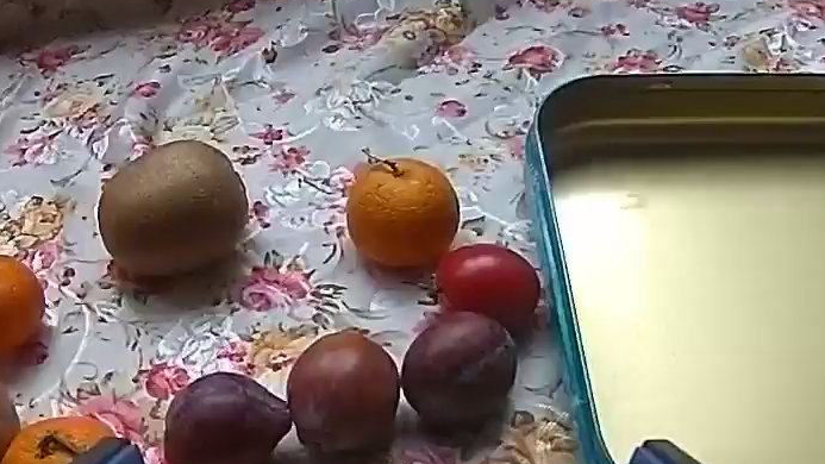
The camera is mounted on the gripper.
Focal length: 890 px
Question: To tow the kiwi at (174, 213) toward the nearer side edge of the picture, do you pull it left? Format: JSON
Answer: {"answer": "yes"}

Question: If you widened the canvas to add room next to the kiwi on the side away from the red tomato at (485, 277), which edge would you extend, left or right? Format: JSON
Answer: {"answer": "left"}

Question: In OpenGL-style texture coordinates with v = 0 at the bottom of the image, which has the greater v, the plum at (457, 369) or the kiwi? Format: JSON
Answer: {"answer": "the kiwi"}

